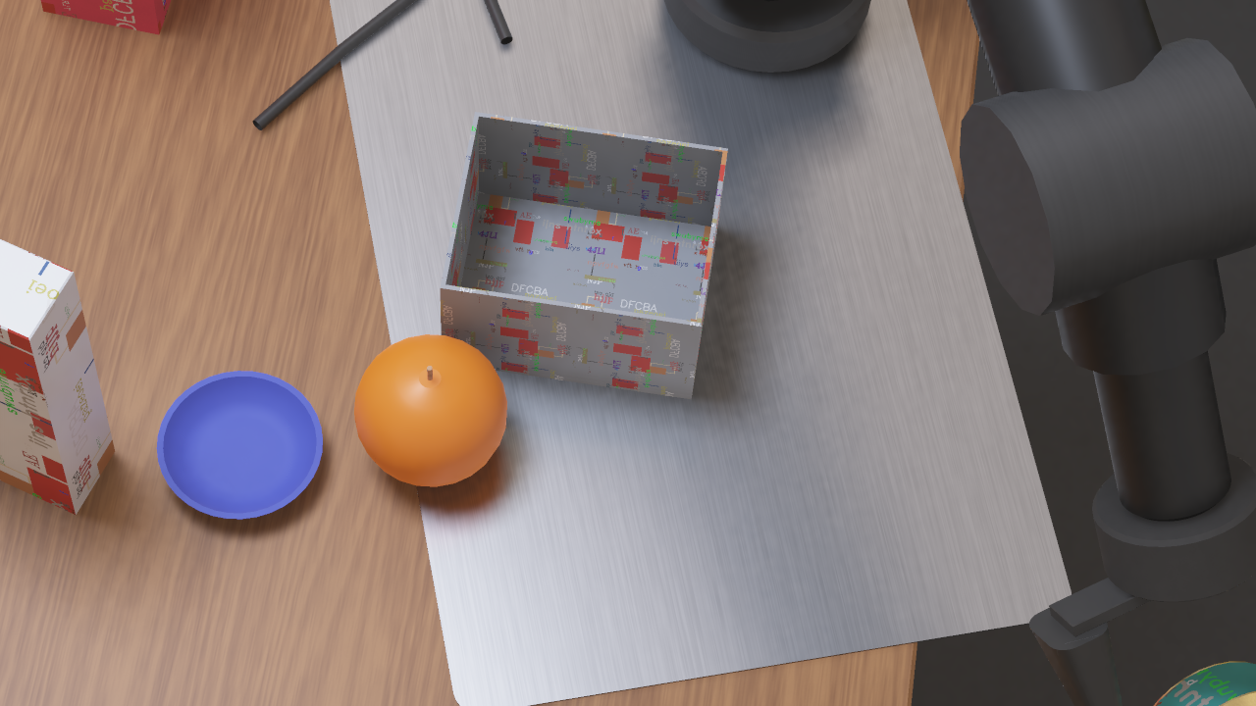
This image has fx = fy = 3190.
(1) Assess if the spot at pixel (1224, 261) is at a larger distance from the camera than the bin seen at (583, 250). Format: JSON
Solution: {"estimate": true}
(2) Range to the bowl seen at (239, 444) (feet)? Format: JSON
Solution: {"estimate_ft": 5.0}
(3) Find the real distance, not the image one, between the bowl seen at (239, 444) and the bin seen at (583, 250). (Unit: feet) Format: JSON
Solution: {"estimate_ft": 0.6}
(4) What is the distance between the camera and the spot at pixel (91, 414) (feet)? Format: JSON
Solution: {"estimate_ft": 4.8}
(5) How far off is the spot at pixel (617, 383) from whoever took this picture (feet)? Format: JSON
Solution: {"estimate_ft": 5.1}
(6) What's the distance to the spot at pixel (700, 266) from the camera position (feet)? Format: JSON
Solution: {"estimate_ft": 5.2}
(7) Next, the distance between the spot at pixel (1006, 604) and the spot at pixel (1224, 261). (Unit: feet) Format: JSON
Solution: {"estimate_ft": 2.9}
